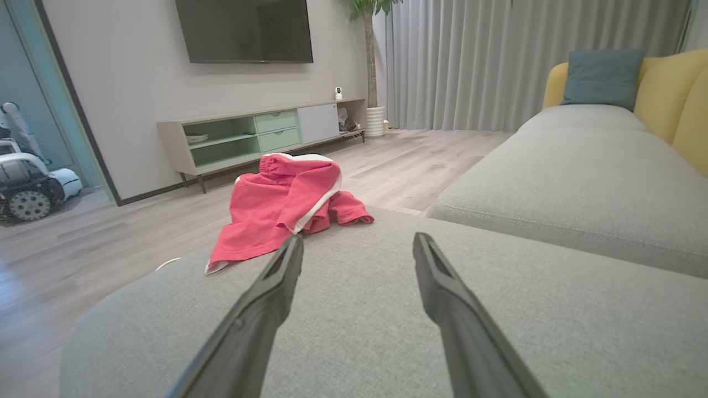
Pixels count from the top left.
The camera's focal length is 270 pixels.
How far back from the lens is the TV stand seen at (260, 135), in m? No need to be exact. 2.22 m
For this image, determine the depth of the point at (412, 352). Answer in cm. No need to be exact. 22 cm
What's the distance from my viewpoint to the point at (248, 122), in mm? 2196 mm
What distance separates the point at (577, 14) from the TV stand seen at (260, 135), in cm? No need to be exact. 322 cm
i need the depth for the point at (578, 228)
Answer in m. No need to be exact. 0.46 m
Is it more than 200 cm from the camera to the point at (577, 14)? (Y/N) Y
